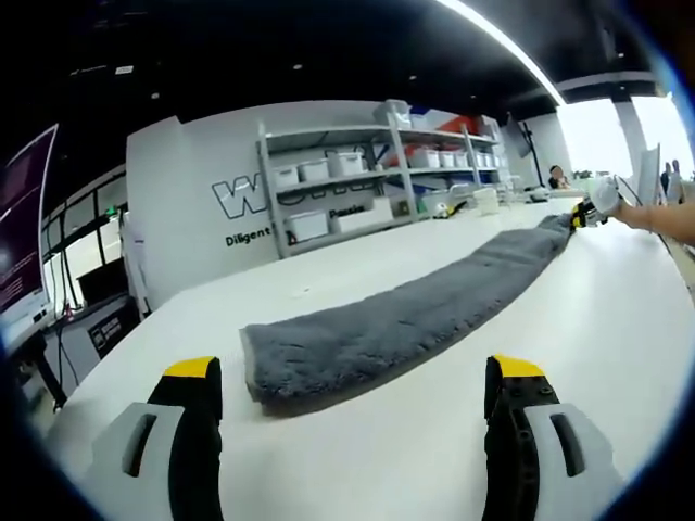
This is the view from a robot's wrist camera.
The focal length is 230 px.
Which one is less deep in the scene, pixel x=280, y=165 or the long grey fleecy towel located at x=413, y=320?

The long grey fleecy towel located at x=413, y=320 is nearer the lens.

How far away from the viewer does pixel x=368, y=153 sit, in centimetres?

It's 300.3 centimetres away.

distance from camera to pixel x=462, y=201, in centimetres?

The camera is 126.0 centimetres from pixel x=462, y=201.

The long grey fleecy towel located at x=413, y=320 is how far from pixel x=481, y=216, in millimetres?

Straight line: 959 millimetres.

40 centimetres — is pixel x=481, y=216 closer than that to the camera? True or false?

false

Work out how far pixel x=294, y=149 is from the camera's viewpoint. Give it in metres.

Pixel x=294, y=149 sits about 2.555 metres away.

